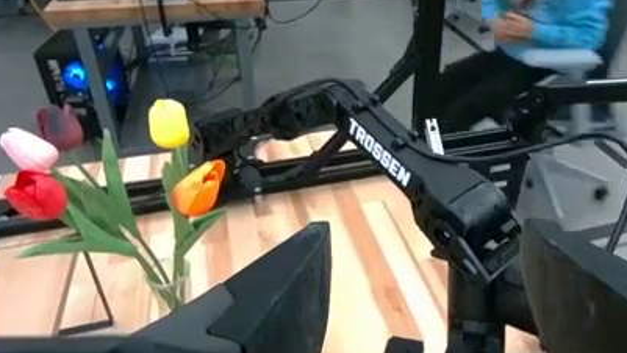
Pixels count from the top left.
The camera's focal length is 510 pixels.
What's the distance to the spot at pixel (163, 224) from the camera position? Measure in cm. A rough figure will do.
about 87 centimetres
Pick the farther one: the spot at pixel (11, 253) or the spot at pixel (166, 60).
the spot at pixel (166, 60)
How far do you reckon the spot at pixel (11, 253) is from the spot at pixel (163, 224)? Measure in cm. A rough figure will do.
about 28 centimetres
Is the spot at pixel (180, 202) less than 21 centimetres from the camera?
no
Is the spot at pixel (11, 24) nearer to the point the photo was taken from than the spot at pixel (44, 314)?
no
How far is the spot at pixel (166, 60) from the spot at pixel (180, 202)? Measure in cm. A rough figure will do.
about 285 centimetres
